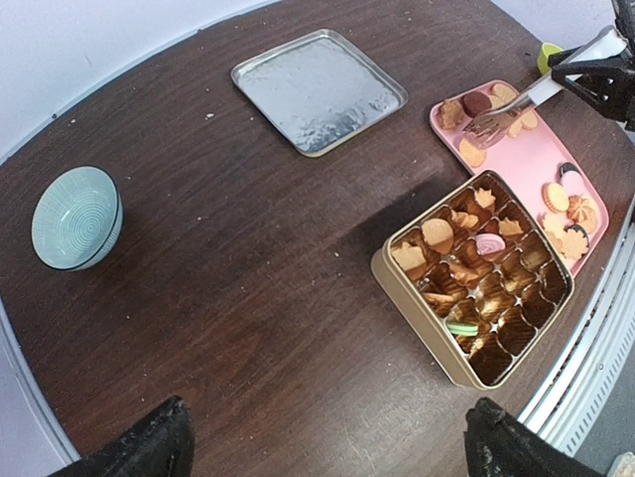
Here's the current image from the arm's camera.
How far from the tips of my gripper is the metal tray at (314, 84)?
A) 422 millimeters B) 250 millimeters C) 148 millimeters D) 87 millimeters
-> A)
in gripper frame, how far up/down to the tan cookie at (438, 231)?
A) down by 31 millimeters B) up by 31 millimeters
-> A)
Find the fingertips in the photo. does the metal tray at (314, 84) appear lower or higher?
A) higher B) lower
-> A)
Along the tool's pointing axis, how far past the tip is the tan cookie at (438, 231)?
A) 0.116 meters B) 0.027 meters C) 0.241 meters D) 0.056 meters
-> C)
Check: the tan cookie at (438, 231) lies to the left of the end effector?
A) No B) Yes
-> A)
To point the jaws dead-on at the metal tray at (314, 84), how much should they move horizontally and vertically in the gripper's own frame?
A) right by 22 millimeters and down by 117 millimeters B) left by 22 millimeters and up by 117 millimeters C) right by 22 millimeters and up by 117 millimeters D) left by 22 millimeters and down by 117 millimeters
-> B)
